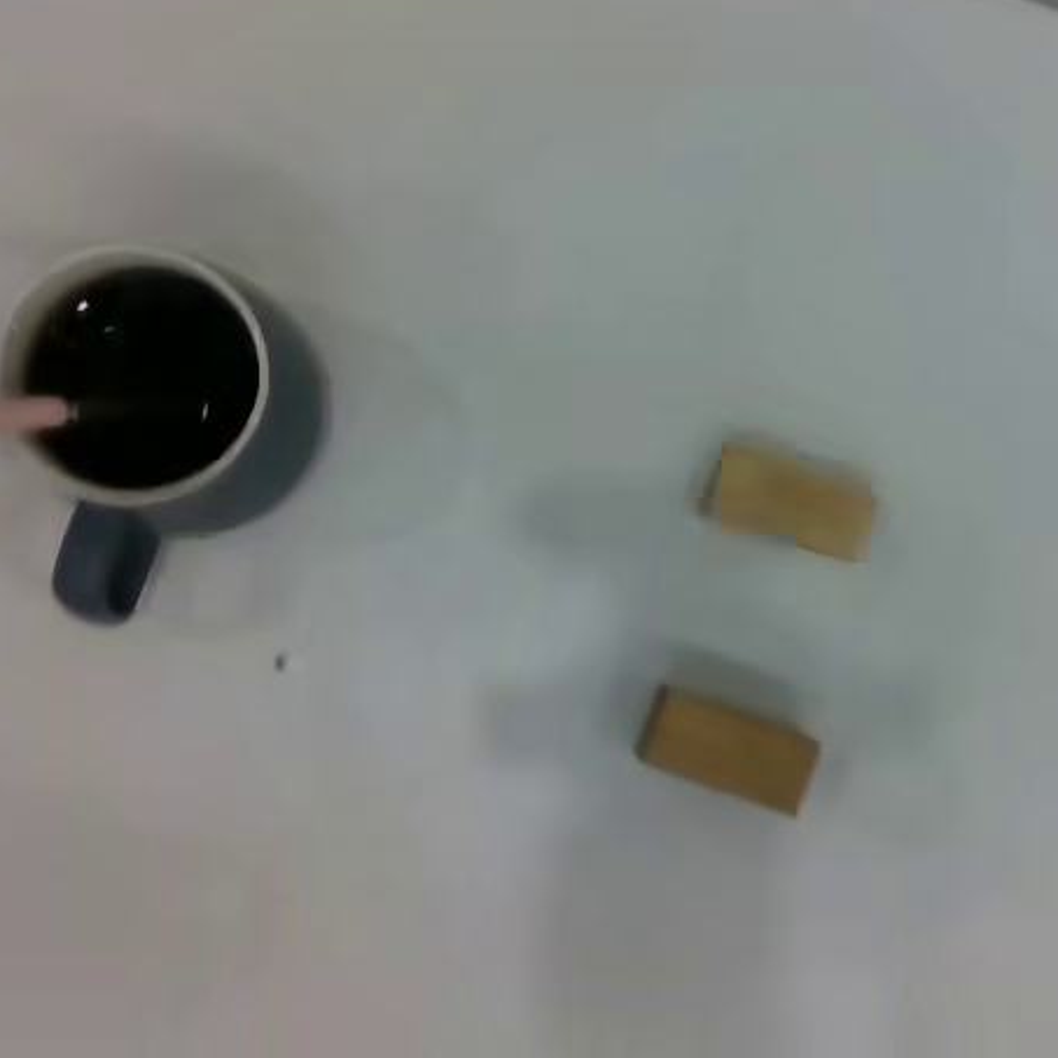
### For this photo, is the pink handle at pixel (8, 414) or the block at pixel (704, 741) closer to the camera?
the pink handle

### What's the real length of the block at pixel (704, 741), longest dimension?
6.2 cm

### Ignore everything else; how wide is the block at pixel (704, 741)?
2.8 cm

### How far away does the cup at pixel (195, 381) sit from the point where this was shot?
48.0 cm

